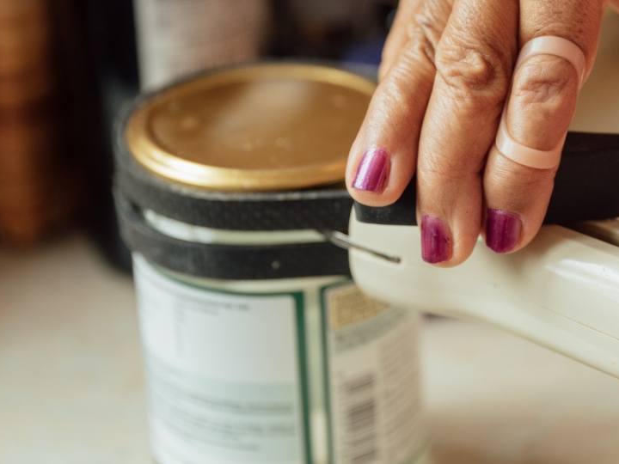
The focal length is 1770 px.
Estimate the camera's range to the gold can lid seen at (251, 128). 509 mm
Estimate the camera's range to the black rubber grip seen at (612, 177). 451 mm
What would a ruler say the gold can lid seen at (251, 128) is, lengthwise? 69 mm
